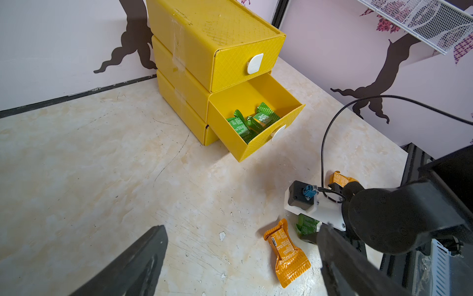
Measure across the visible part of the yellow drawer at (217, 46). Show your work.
Actual size ≈ 22.9 cm
Endpoints: (165, 46), (281, 46)
Size in the image = 281 - 165 = 116 px
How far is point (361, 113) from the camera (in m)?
0.720
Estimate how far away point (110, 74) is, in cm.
44.9
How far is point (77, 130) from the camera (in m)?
0.348
